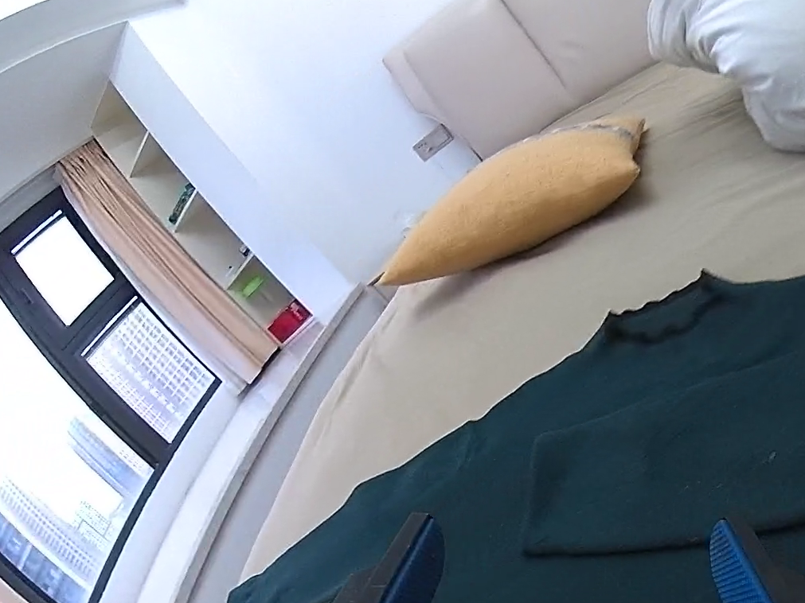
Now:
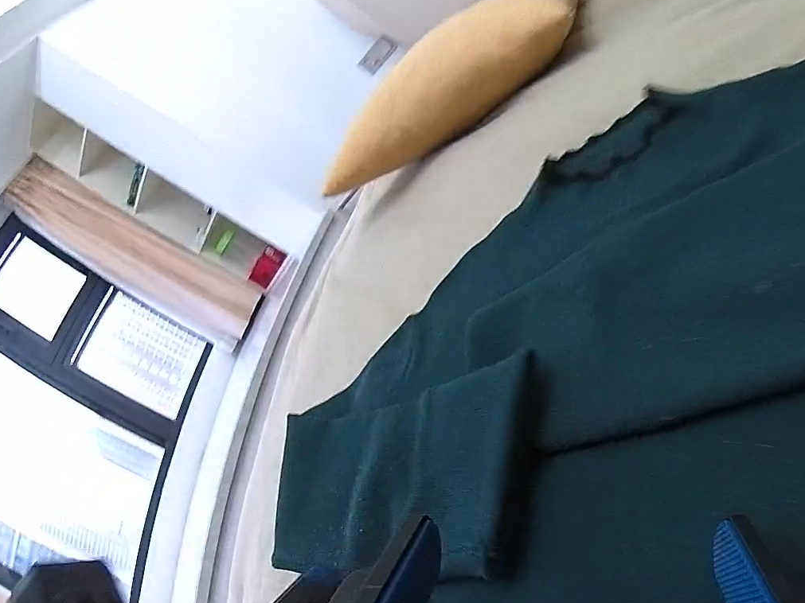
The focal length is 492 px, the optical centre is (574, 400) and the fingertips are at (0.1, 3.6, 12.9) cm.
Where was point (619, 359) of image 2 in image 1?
[661, 494]
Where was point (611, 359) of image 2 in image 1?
[655, 493]
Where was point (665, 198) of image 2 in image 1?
[707, 372]
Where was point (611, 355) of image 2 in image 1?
[655, 491]
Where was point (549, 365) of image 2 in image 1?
[603, 487]
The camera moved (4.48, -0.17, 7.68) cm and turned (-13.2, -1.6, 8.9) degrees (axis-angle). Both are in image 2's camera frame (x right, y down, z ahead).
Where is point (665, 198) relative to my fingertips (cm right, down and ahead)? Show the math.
Same point in image 1: (707, 372)
Lens distortion: large, but it has little effect on this depth
Corrected for the turn = (707, 372) rotated by (13.2, 1.6, -8.9) degrees = (713, 231)
Parallax in x = 713 - 665 = 48 px
Pixels from centre = 713 - 574 = 139 px
Depth = (focal length × move right - pixels from centre × move ahead) / parallax = (492 × 4.48 - 139 × 7.68) / 48 = (2204.16 - 1067.52) / 48 = 1136.64 / 48 = 23.7 cm
Right of the camera ≈ 4.7 cm
Down from the camera ≈ -10.5 cm
From the fingertips = (right, down, depth) - fingertips = (4.7, -10.5, 23.7) - (0.1, 3.6, 12.9) = (4.6, -14.1, 10.8) cm
Between the fingers? no
